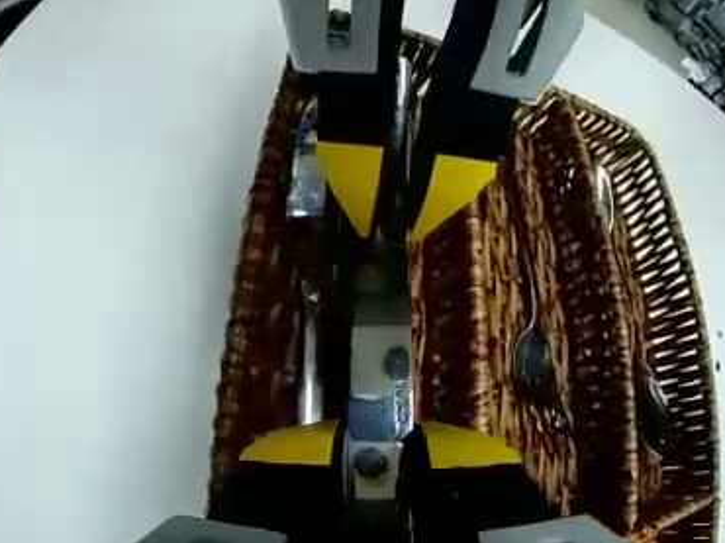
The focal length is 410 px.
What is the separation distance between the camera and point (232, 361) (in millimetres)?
111

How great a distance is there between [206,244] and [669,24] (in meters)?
5.181

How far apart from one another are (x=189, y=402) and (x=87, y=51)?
0.223m

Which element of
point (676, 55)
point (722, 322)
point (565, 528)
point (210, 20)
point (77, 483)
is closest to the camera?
point (565, 528)

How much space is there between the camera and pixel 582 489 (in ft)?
0.537

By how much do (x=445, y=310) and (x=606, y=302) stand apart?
86 mm

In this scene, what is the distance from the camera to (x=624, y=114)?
0.349 m

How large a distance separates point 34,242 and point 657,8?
205.44 inches

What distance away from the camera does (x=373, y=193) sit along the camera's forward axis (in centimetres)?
13.0

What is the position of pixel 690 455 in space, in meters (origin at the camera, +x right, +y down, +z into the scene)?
(0.188, 0.110, 0.166)

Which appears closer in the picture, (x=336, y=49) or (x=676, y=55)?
(x=336, y=49)

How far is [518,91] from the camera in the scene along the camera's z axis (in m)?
0.104

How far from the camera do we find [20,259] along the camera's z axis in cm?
14.3

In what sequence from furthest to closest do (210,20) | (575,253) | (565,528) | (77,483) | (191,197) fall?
1. (210,20)
2. (575,253)
3. (191,197)
4. (77,483)
5. (565,528)

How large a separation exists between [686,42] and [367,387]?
521.7 centimetres

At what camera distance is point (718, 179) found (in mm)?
394

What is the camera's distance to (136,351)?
149 millimetres

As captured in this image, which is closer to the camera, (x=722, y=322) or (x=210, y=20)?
(x=210, y=20)

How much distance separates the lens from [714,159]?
41.8cm

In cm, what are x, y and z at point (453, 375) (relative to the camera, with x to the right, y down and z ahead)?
(3.4, 4.0, 15.2)

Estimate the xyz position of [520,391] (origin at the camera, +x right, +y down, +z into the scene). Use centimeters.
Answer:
(7.5, 5.8, 18.4)

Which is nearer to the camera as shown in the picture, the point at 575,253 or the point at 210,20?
the point at 575,253

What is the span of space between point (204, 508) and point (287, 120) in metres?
0.156
